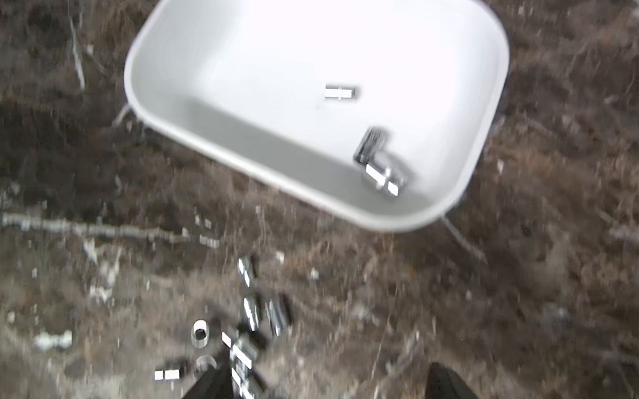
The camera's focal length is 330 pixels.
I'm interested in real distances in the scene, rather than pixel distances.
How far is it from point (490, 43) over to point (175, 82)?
24 centimeters
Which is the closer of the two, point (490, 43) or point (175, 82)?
Point (490, 43)
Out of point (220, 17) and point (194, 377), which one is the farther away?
Point (220, 17)
